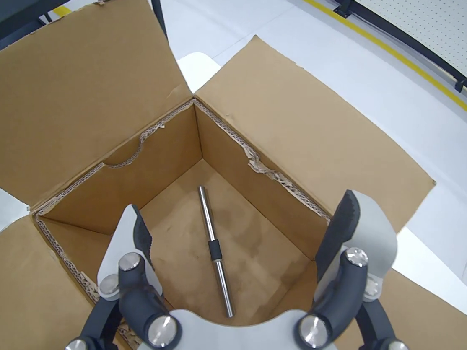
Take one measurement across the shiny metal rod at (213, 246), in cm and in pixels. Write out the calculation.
Physical size ≈ 21.4 cm
Edge pixels: (201, 186), (229, 317)
Size in the image = sqrt((229 - 201)^2 + (317 - 186)^2) = 134 px
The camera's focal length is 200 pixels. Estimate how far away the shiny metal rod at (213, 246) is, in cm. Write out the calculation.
Depth = focal length * physical size / size in the image = 200 * 21.4 / 134 = 31.9 cm
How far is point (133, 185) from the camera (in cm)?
30.1
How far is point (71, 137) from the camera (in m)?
0.202
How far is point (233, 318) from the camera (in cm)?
31.8
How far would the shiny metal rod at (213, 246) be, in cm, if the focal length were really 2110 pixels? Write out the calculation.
Depth = focal length * physical size / size in the image = 2110 * 21.4 / 134 = 337.0 cm
